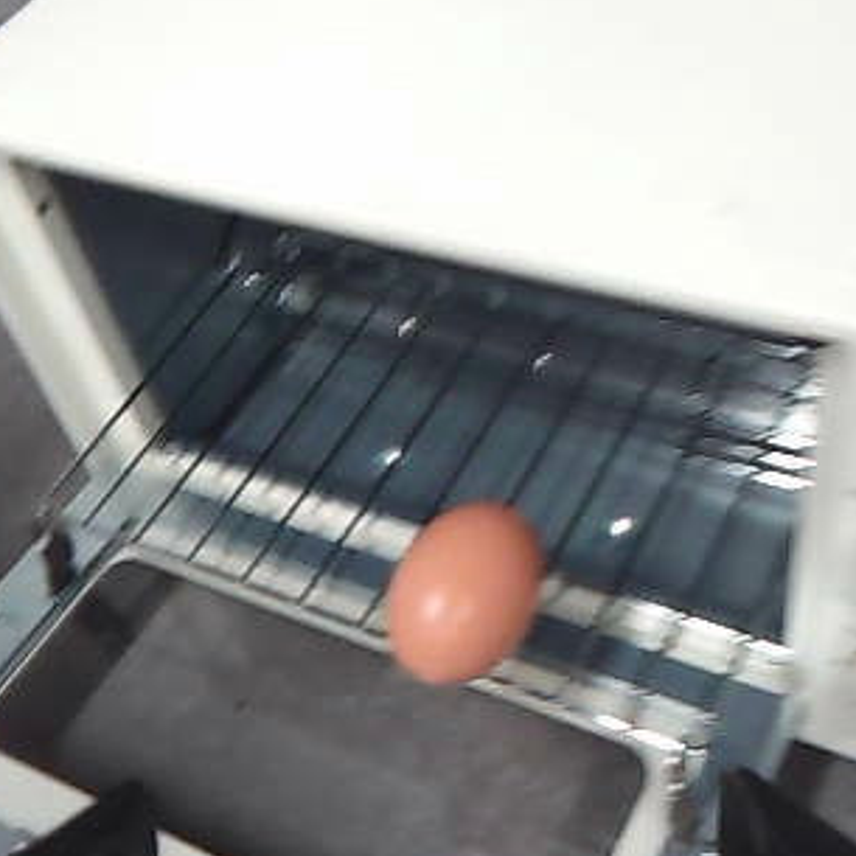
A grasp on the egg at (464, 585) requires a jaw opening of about 0.047 meters.
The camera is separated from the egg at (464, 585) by 0.383 meters.
